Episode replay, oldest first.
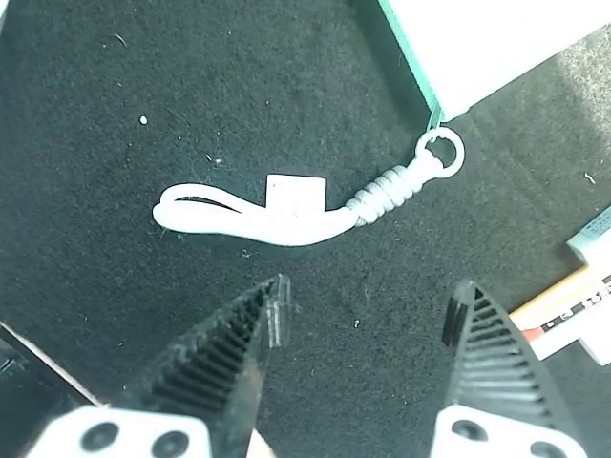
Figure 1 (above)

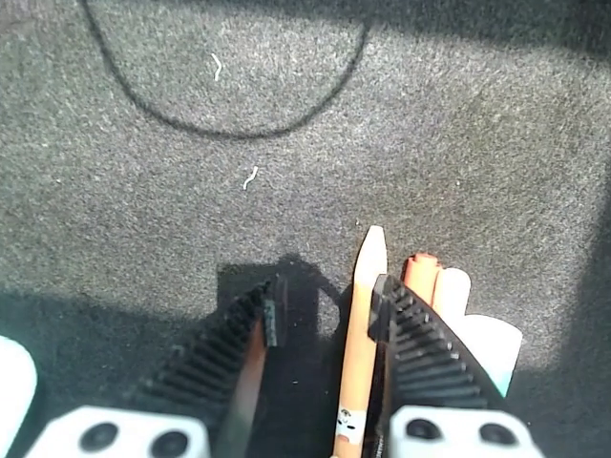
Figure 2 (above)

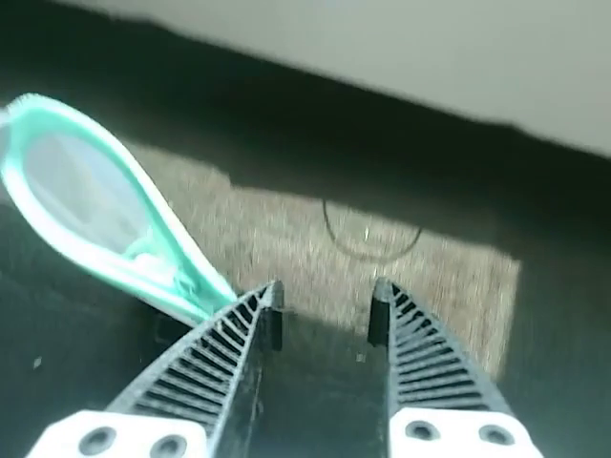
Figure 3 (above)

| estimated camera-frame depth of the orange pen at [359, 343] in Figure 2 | 16 centimeters. |
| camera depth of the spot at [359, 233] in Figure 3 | 41 centimeters. |
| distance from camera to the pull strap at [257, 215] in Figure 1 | 22 centimeters. |
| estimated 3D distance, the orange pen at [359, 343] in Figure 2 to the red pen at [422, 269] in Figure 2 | 4 centimeters. |
